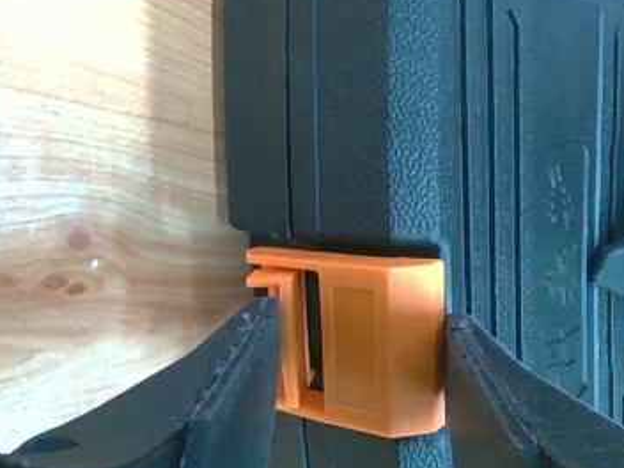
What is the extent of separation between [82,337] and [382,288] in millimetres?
74

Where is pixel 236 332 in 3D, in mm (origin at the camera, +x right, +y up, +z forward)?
(-13, -17, 124)

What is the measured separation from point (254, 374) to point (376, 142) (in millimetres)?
56

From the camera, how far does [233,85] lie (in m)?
0.174

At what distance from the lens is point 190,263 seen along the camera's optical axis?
18.5 centimetres

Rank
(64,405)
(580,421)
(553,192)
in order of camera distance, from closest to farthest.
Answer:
(580,421)
(64,405)
(553,192)

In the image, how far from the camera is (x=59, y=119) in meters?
0.158

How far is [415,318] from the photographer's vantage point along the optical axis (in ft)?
0.463

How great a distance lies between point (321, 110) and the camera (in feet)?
0.500

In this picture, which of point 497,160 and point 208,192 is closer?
point 497,160

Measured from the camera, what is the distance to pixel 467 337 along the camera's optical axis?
121mm

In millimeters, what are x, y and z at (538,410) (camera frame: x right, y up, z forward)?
(29, -23, 87)

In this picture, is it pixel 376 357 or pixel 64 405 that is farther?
pixel 64 405

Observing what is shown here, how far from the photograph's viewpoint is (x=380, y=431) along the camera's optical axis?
145 mm

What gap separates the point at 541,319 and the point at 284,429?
0.247 ft

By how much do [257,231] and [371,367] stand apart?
4.6cm

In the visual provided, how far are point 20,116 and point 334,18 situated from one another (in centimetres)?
7.0

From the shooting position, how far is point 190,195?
0.603 ft

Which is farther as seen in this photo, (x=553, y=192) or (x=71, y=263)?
(x=553, y=192)

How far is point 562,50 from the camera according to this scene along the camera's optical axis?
0.183 meters

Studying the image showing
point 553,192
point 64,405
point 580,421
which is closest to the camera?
point 580,421

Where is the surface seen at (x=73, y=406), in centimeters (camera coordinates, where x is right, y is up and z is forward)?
(-5.5, -4.0, 16.5)

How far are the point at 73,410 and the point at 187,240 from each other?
0.049m
